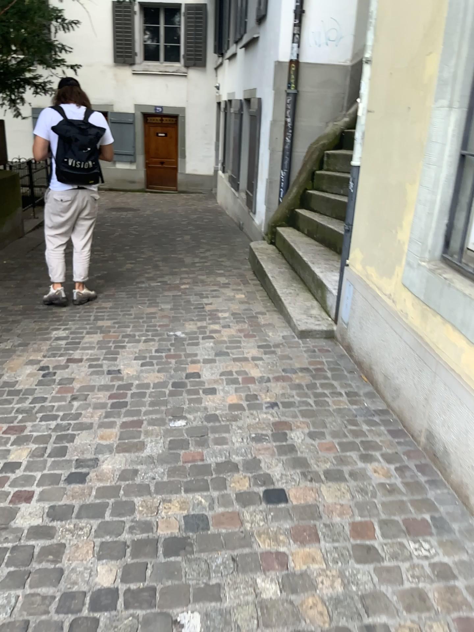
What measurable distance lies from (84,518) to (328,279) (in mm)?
2754

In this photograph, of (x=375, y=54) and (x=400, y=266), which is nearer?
(x=400, y=266)

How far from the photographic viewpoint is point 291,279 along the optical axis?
4.86 metres

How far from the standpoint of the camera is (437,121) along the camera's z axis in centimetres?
234

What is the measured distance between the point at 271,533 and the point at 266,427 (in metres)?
0.73

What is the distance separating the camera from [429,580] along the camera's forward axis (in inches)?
64.5

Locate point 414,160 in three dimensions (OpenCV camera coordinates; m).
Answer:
(0.84, -0.70, 2.49)

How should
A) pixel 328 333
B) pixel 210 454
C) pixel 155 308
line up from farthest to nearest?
pixel 155 308, pixel 328 333, pixel 210 454

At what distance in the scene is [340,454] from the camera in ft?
7.54

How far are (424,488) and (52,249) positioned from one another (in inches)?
140

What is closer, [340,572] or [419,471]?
[340,572]

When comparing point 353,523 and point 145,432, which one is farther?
point 145,432

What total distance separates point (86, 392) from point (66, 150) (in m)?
2.00

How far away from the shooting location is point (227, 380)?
3.04 metres

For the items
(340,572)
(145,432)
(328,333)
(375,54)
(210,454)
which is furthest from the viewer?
(328,333)

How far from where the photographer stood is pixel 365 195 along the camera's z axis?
3.15m

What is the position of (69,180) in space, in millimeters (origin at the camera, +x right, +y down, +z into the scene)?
(-1290, -996, 4078)

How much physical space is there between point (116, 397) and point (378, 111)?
2.16m

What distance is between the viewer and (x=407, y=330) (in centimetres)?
249

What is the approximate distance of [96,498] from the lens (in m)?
2.04

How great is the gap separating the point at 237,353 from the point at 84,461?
1.37m

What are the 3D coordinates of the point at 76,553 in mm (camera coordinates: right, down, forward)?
(-535, 818, 1770)

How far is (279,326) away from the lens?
386cm
